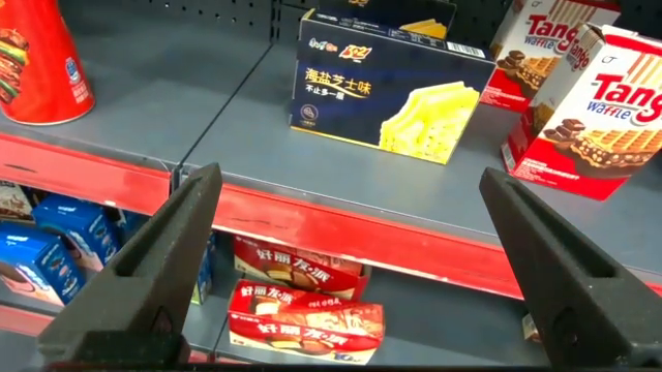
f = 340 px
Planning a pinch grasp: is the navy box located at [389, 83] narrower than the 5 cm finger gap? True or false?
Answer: False
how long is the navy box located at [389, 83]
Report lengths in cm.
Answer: 17 cm
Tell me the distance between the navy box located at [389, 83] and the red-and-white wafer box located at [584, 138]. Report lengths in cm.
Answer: 19 cm
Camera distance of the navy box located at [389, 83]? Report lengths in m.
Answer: 0.30 m
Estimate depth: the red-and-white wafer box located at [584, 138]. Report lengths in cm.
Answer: 31 cm
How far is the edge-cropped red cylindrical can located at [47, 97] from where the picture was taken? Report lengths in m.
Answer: 0.27 m
